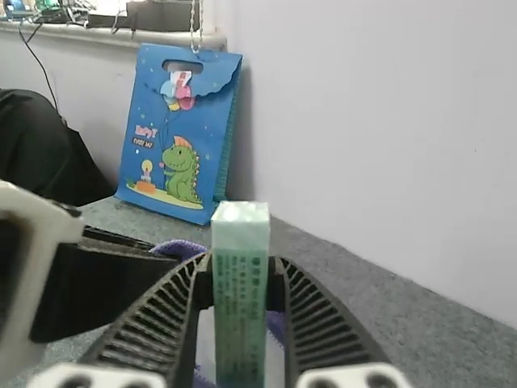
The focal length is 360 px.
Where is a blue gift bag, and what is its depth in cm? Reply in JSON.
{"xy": [182, 134], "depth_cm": 57.1}
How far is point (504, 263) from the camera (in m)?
0.389
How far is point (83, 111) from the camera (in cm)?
92.2
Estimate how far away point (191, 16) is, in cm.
61.1
